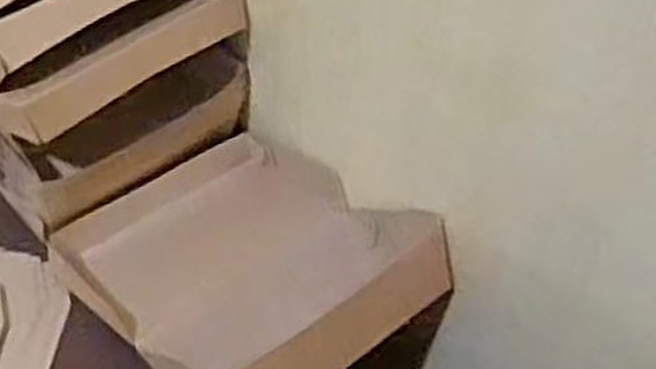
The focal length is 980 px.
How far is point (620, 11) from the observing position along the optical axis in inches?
16.88

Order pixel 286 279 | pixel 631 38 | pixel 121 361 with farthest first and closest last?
pixel 286 279, pixel 121 361, pixel 631 38

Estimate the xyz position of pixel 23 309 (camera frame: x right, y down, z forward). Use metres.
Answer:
(-0.204, 0.084, 0.656)

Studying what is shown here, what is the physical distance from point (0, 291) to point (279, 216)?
0.660 ft

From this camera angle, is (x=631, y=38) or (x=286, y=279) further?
(x=286, y=279)

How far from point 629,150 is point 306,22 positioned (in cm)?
25.1

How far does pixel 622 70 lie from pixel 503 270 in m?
0.181

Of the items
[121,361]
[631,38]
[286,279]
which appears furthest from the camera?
[286,279]

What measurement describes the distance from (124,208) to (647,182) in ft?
1.378

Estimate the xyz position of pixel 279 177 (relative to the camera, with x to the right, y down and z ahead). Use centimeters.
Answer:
(-3.6, -0.5, 73.0)

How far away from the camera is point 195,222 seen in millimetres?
739

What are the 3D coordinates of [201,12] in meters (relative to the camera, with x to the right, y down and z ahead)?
(-0.087, -0.118, 0.675)

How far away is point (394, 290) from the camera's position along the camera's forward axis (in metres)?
0.580

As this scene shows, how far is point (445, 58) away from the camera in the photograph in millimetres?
544

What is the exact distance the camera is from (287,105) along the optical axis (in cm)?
70.5

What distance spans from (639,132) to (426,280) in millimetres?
175

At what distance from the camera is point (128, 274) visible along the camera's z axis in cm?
73.5

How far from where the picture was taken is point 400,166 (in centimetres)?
62.8

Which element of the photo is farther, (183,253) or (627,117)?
(183,253)

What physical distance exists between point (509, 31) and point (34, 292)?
0.371m

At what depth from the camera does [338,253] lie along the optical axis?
69.1 centimetres

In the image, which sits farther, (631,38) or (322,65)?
(322,65)

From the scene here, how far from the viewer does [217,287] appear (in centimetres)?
71.9
